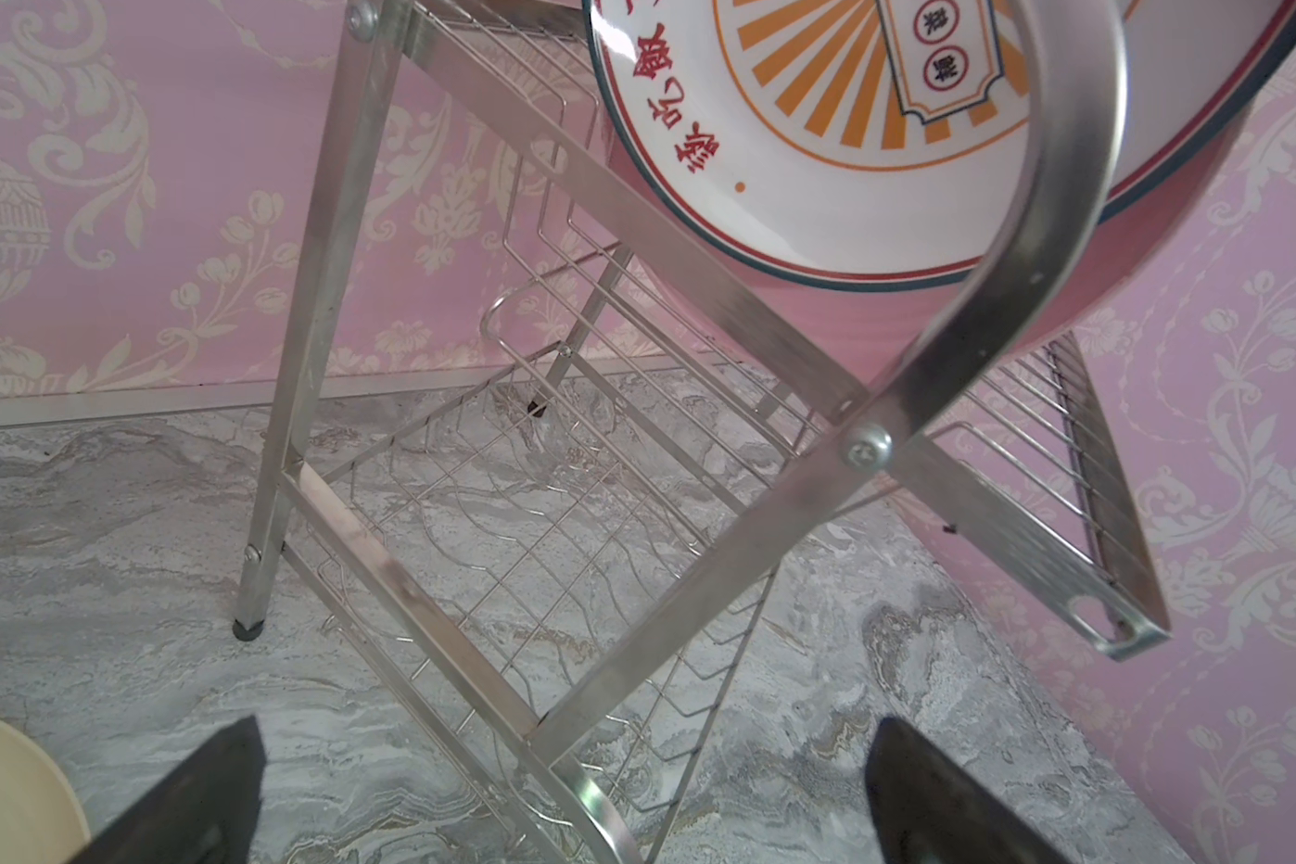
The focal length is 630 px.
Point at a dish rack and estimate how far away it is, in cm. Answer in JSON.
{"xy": [599, 497], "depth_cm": 57.3}
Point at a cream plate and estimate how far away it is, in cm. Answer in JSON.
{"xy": [808, 42], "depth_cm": 22.4}
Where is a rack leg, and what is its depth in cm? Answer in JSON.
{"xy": [326, 265], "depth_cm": 21.3}
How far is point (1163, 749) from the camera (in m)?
0.658
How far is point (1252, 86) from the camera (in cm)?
16.3
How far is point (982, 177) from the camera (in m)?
0.210
